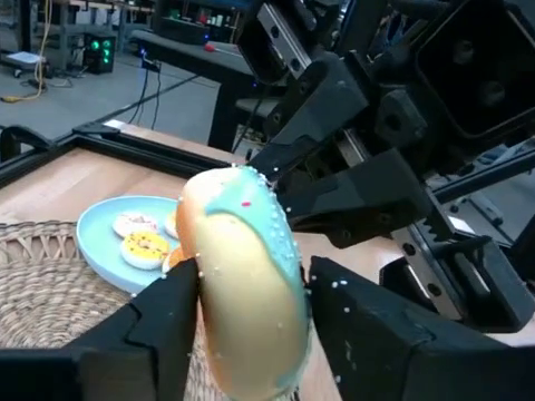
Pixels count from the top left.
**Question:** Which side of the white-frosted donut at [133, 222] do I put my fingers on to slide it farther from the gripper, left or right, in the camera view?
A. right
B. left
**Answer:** A

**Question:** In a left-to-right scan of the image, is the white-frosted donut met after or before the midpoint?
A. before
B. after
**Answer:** A

